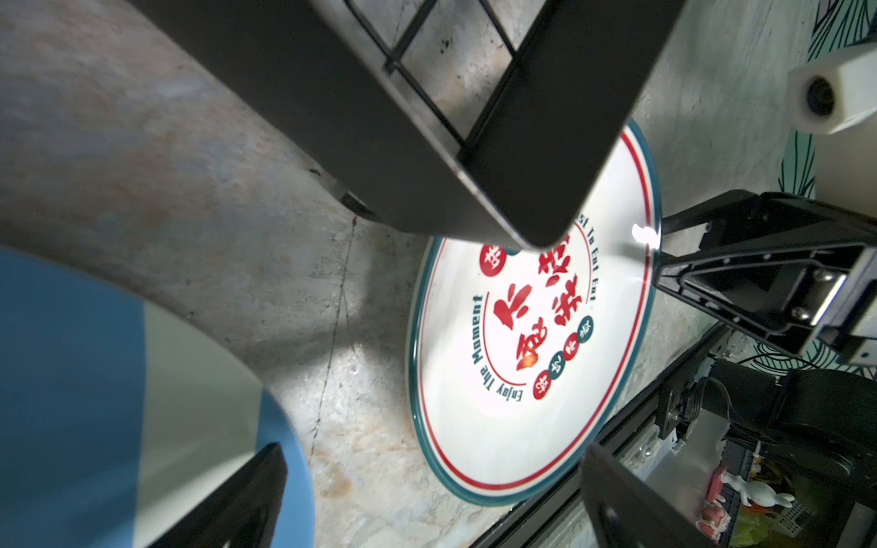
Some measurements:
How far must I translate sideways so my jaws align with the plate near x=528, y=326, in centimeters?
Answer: 5.3 cm to the right
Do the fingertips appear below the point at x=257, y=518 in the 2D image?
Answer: no
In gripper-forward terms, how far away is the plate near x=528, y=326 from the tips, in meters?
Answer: about 0.079 m
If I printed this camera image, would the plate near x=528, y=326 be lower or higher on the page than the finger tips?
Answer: higher
